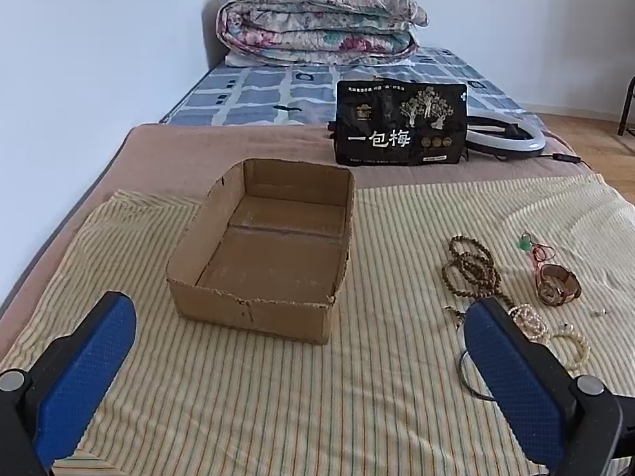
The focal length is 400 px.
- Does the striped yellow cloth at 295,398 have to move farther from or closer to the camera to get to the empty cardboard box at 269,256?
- farther
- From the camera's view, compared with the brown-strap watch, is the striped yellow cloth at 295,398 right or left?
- left
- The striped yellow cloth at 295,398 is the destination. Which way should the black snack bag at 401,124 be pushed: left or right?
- left
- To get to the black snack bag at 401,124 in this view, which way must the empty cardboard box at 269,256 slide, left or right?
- right
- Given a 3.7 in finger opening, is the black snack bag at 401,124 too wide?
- yes
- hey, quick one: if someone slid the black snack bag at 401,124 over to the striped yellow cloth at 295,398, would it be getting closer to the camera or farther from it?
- closer
